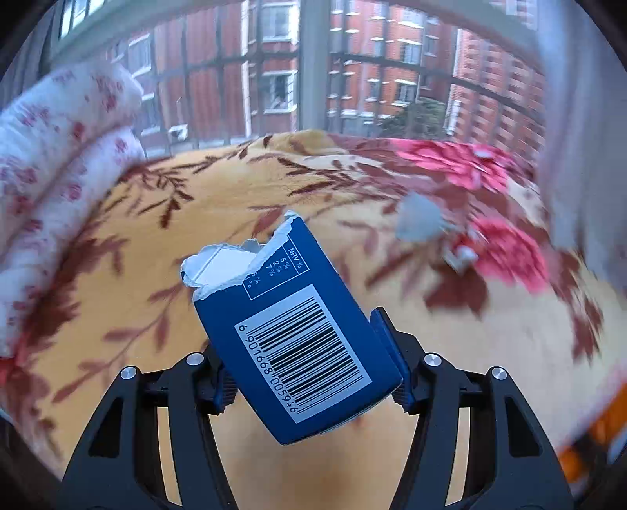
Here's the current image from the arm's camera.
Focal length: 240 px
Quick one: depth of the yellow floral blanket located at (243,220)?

Close to 31.7 centimeters.

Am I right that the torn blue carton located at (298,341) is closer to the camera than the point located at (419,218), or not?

yes

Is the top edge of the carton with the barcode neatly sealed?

No, the top edge of the carton is torn open.

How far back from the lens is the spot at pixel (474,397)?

Roughly 6.1 centimeters from the viewpoint.

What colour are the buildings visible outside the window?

Mainly reddish-brown.

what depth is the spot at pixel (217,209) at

I'd estimate 33.4 centimeters.

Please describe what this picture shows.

A black two-fingered gripper is at a torn carton bearing a barcode, above a floral blanket spread in front of a barred window.

